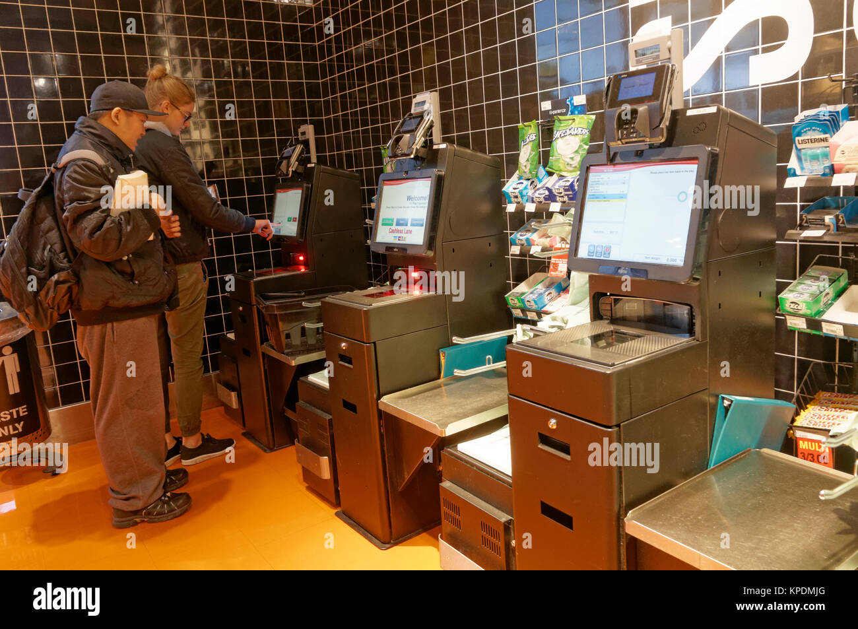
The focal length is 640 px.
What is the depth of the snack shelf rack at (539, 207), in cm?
267.6
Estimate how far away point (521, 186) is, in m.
2.867
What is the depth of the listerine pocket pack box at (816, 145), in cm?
184.8
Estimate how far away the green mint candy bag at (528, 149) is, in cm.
296.9
